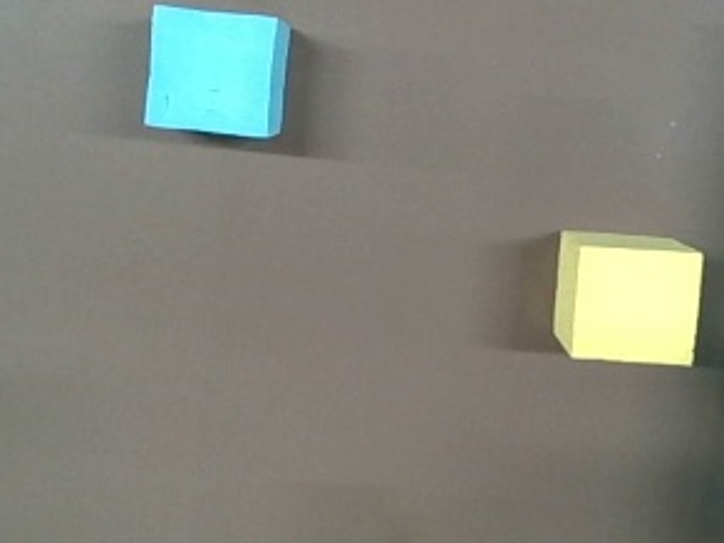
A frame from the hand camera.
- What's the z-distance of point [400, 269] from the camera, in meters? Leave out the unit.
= 0.552
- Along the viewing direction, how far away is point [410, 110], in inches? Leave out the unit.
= 21.1
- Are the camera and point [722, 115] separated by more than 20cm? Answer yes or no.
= yes
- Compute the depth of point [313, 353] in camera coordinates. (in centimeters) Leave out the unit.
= 56.2
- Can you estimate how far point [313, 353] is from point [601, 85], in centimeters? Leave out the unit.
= 22.4
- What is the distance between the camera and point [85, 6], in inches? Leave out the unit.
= 20.9
